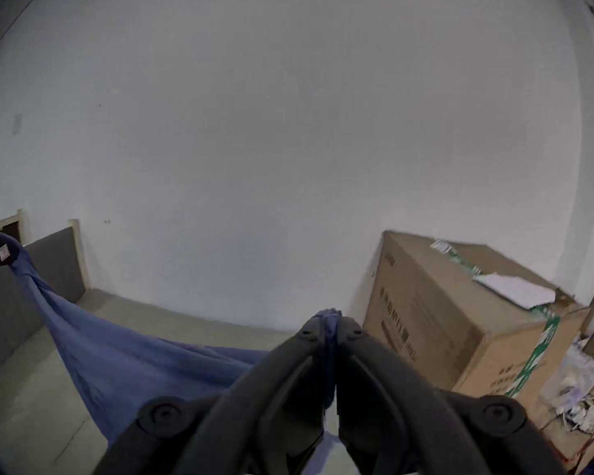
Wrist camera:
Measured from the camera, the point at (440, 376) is 37 cm away.
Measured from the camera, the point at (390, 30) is 59 cm away.
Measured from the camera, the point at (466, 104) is 66 cm away.
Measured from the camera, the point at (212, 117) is 75 cm away.
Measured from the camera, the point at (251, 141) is 77 cm away.
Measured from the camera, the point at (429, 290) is 49 cm away.
